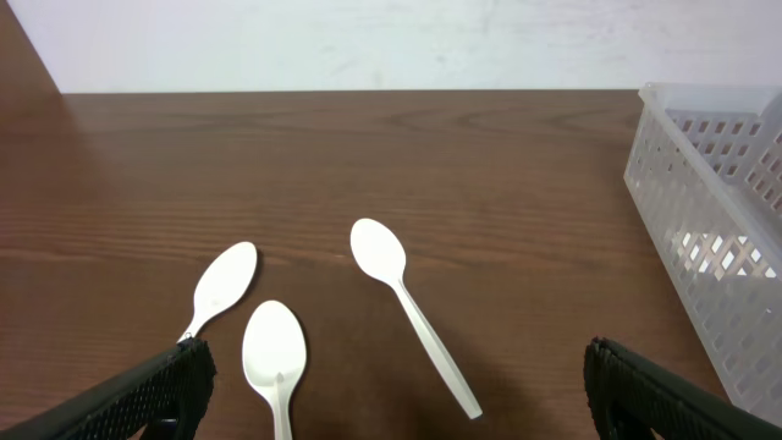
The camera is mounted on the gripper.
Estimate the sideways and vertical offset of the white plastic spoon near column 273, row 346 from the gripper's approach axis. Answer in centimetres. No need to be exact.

7 to the left, 10 down

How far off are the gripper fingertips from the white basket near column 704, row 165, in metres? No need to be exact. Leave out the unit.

0.26

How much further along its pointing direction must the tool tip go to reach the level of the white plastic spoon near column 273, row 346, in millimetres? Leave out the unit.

114

